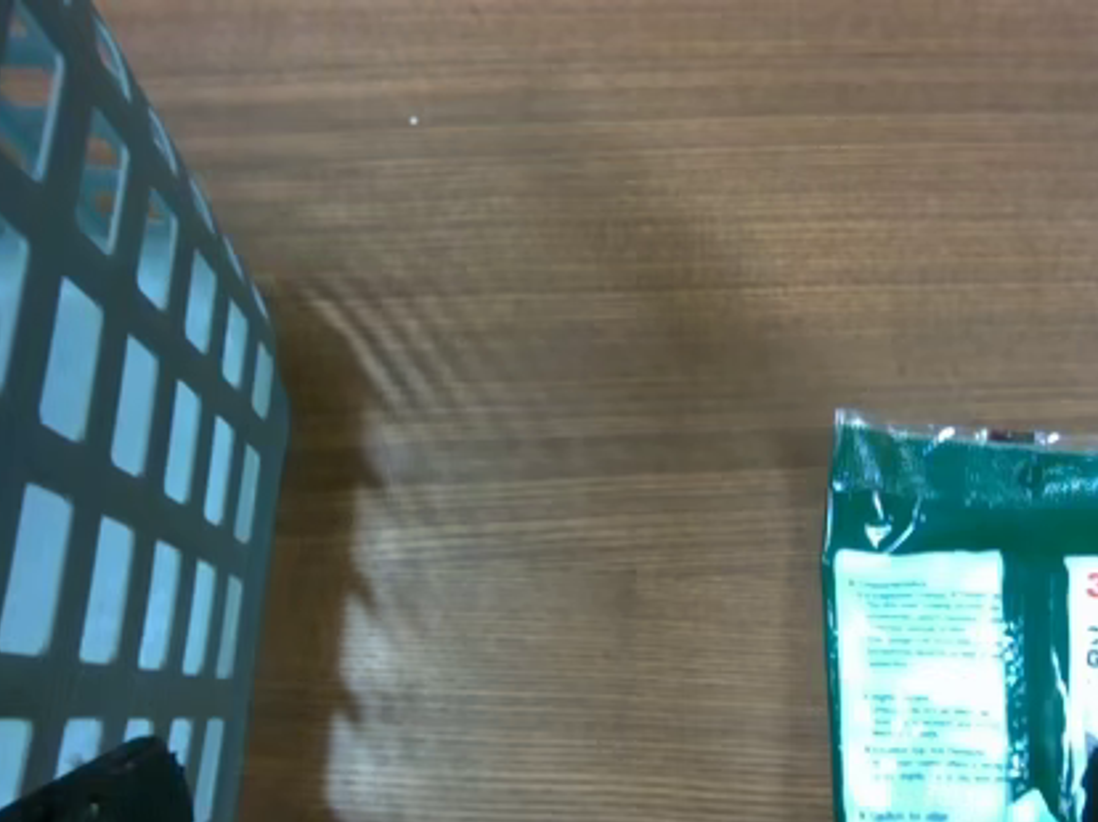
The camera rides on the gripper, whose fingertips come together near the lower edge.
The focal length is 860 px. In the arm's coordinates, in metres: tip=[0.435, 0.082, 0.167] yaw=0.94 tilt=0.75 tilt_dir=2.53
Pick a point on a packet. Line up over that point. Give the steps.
Packet: pixel (1040, 597)
Where the gripper would land: (645, 755)
Gap right in the image ≈ 0.123 m
Gap up in the image ≈ 0.047 m
Image right, in the arm's axes = (cos(yaw), sin(yaw)) = (cos(0.94), sin(0.94)) = (0.590, 0.808)
Image up, in the arm's axes = (-sin(yaw), cos(yaw)) = (-0.808, 0.590)
Move = gap right × image right + gap up × image up = 0.123 × (0.590, 0.808) + 0.047 × (-0.808, 0.590) = (0.035, 0.127) m
New position = tip + move = (0.435, 0.082) + (0.035, 0.127) = (0.470, 0.209) m
Distance to move = √(0.035² + 0.127²) = 0.132 m
Lined up already (within 0.02 m)? 0.132 ≥ 0.02, so no
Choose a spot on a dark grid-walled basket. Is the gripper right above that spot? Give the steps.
Dark grid-walled basket: pixel (38, 409)
Where the gripper would land: (645, 755)
Gap right in the image ≈ -0.101 m
Gap up in the image ≈ 0.056 m
Image right, in the arm's axes = (cos(yaw), sin(yaw)) = (cos(0.94), sin(0.94)) = (0.590, 0.808)
Image up, in the arm's axes = (-sin(yaw), cos(yaw)) = (-0.808, 0.590)
Move = gap right × image right + gap up × image up = -0.101 × (0.590, 0.808) + 0.056 × (-0.808, 0.590) = (-0.105, -0.049) m
New position = tip + move = (0.435, 0.082) + (-0.105, -0.049) = (0.330, 0.033) m
Distance to move = √((-0.105)² + (-0.049)²) = 0.116 m
Lined up (within 0.02 m)? 0.116 ≥ 0.02, so no
